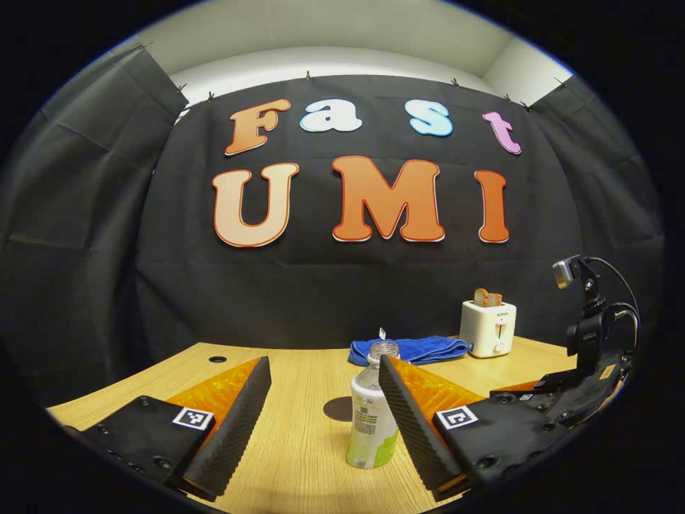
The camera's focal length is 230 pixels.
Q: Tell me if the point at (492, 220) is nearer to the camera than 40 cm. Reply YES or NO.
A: NO
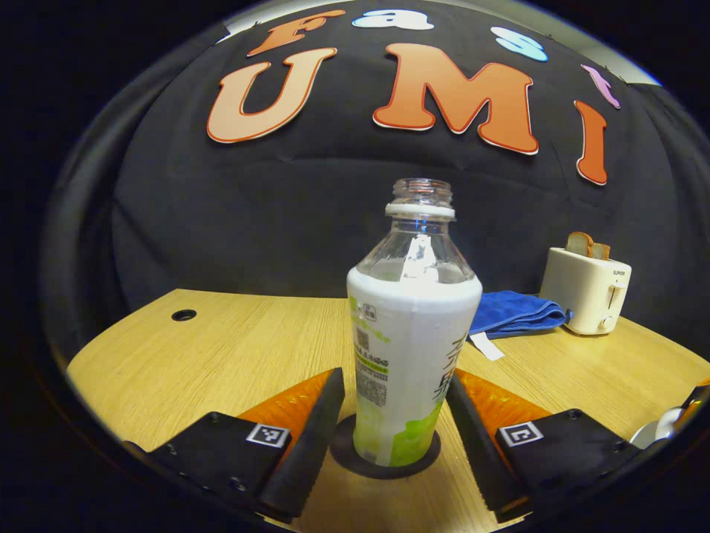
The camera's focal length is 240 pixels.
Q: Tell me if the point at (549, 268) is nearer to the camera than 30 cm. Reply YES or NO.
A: NO
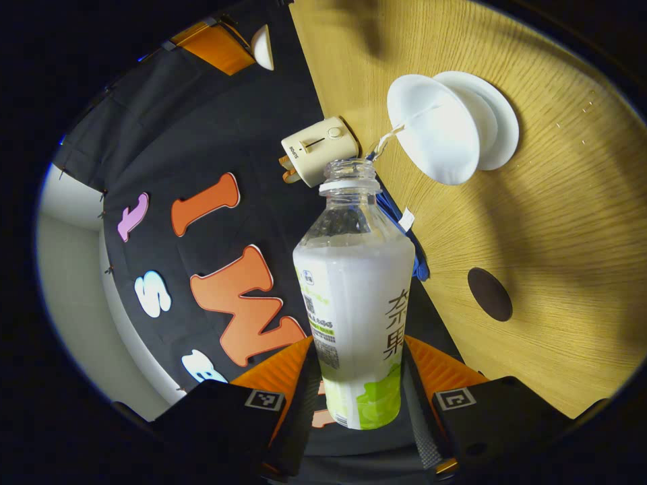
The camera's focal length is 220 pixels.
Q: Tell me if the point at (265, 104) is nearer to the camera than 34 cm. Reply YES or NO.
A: NO
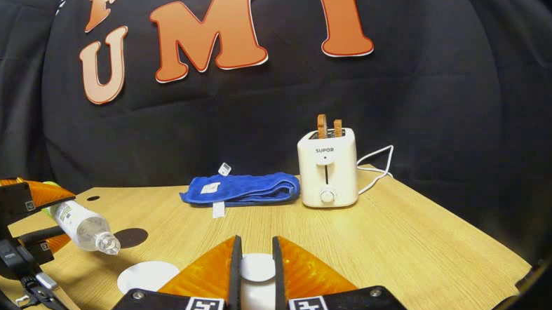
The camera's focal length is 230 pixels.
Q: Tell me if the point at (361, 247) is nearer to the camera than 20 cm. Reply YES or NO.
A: NO
